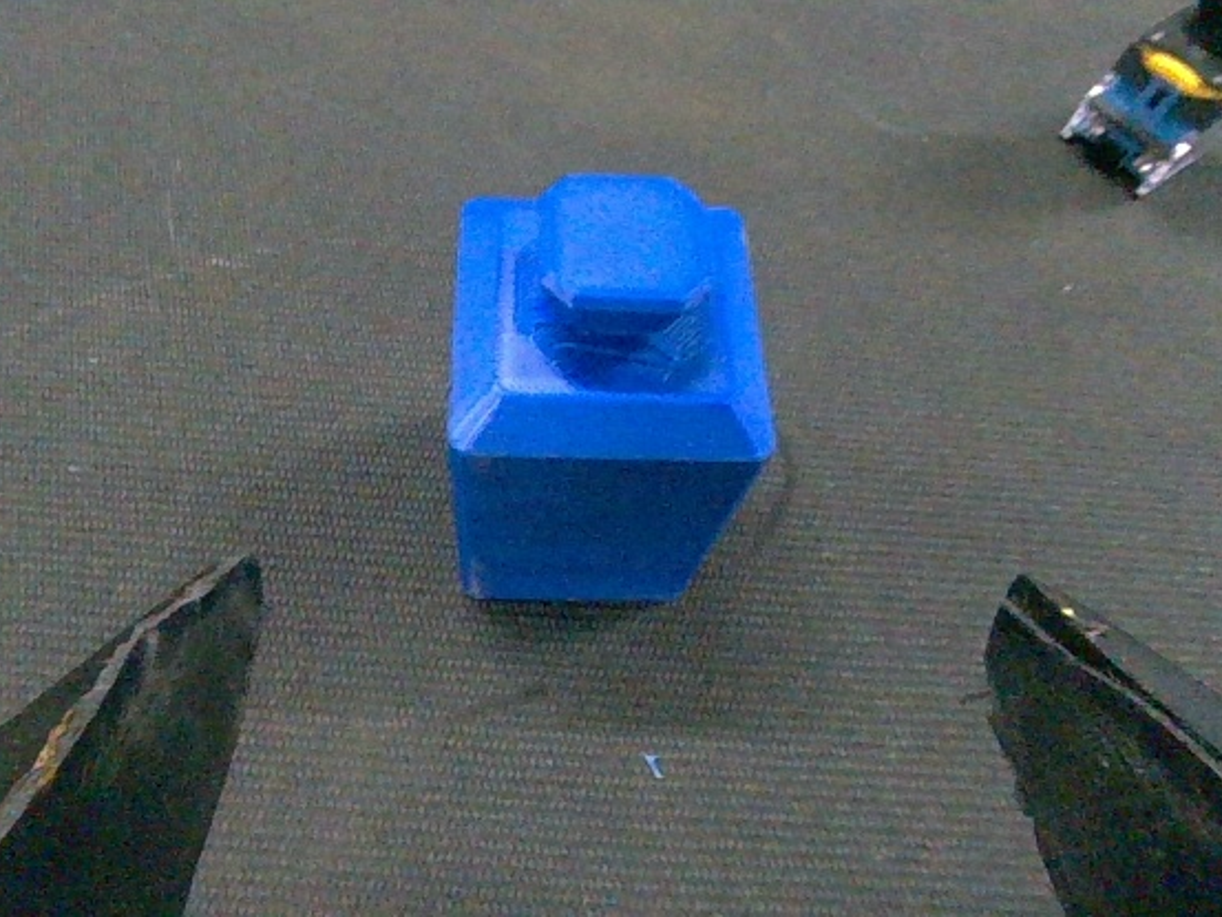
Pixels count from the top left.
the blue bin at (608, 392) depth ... 0.121 meters
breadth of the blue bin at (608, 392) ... 0.045 meters
